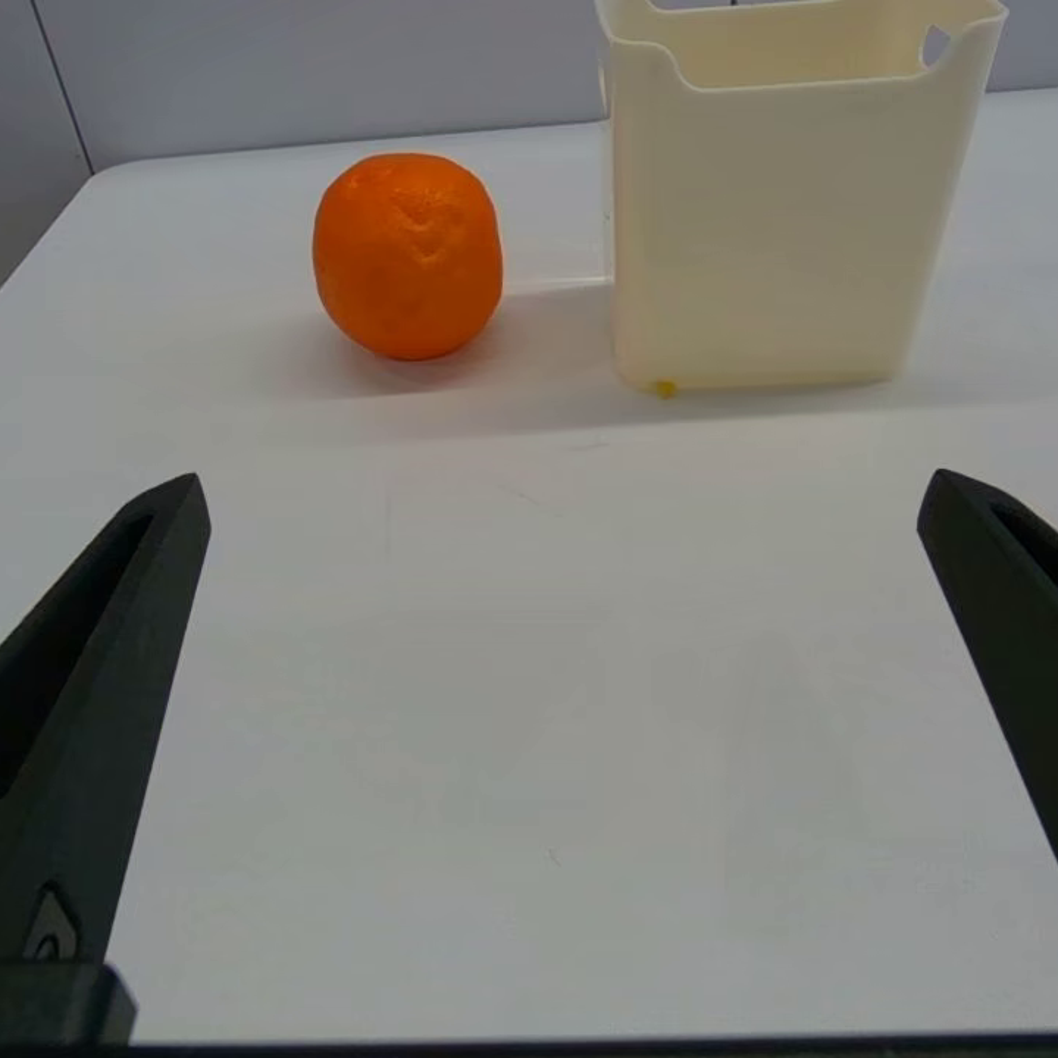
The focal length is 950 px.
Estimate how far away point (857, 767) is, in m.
0.229
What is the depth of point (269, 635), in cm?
27.7
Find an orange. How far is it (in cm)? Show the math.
Pixel: (404, 247)
Edge pixels: (407, 153), (407, 359)
Apparent span = 359 - 153 = 206 px
Physical span: about 7.6 cm
Depth = focal length * physical span / apparent span = 950 * 7.6 / 206 = 35.0 cm
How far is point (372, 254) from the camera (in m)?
0.343
